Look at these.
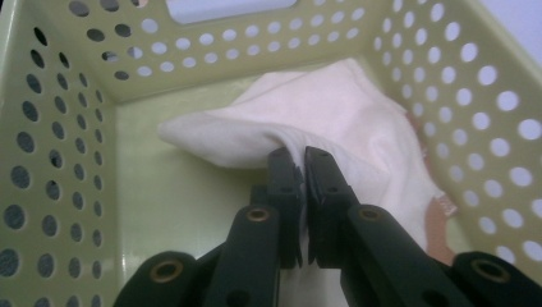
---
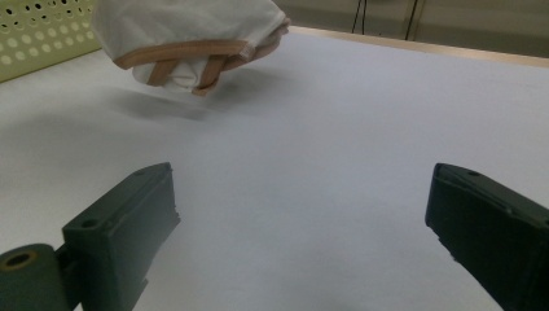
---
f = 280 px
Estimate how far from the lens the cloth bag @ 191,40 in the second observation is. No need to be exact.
Estimated at 8 inches.

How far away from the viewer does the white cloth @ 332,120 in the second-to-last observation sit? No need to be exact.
Somewhere near 7 inches.

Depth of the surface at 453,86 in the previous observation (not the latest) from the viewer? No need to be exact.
I'd estimate 6 inches.

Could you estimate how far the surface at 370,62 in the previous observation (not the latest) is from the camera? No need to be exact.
Close to 8 inches.

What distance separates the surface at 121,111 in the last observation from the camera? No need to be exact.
Somewhere near 11 inches.

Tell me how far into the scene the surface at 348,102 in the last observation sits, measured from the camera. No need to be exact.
Estimated at 11 inches.

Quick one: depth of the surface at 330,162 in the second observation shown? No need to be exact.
Looks like 8 inches.

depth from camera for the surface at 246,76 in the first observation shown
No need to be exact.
The depth is 8 inches.

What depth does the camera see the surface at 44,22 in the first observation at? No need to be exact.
It's roughly 5 inches from the lens.

